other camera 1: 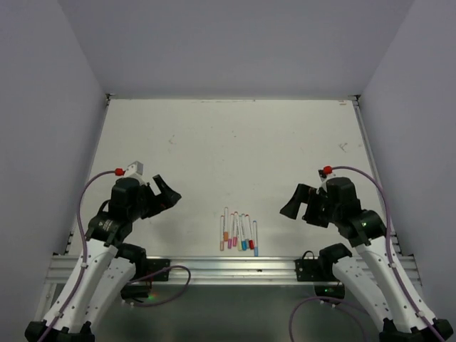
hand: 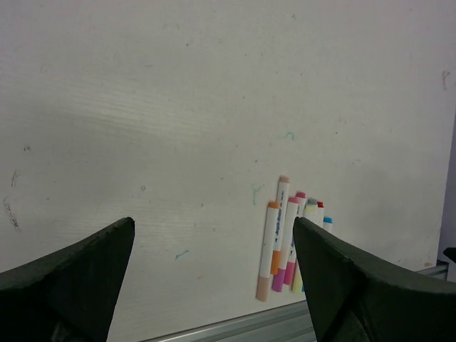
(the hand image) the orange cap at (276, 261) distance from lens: 347 mm
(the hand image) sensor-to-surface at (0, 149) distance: 195 mm
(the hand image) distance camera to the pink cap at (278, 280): 354 mm
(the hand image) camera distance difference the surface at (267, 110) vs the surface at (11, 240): 129 mm
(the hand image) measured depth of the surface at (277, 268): 348 mm
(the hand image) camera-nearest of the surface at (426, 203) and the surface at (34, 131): the surface at (34, 131)
